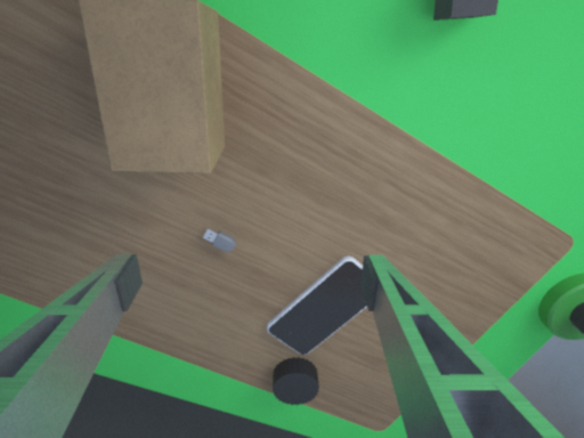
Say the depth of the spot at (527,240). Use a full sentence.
The spot at (527,240) lies at roughly 41.3 cm from the camera.
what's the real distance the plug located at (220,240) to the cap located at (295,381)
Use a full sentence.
The real-world distance between the plug located at (220,240) and the cap located at (295,381) is approximately 21.6 cm.
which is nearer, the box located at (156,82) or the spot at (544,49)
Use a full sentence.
Of the box located at (156,82) and the spot at (544,49), nearest the camera position is the box located at (156,82).
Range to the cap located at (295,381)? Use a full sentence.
The cap located at (295,381) sits 46.3 cm from the camera.
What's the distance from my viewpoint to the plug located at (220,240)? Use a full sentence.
The distance between the lens and the plug located at (220,240) is 38.8 cm.
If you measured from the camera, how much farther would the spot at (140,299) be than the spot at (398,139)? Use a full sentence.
From the viewpoint, the spot at (140,299) is farther than the spot at (398,139) by approximately 7.3 cm.
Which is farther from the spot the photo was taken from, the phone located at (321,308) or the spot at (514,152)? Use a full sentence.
Between the phone located at (321,308) and the spot at (514,152), the more distant from the lens is the phone located at (321,308).
